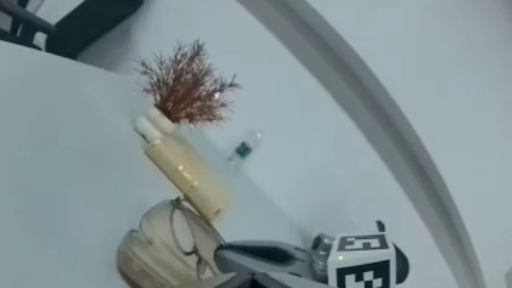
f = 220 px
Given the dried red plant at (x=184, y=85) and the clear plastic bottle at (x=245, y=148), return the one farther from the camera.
clear plastic bottle
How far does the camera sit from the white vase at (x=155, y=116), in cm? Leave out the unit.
49.0
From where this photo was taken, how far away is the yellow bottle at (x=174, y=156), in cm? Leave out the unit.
46.8
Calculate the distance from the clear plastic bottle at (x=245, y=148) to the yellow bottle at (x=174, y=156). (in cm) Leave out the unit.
53.5
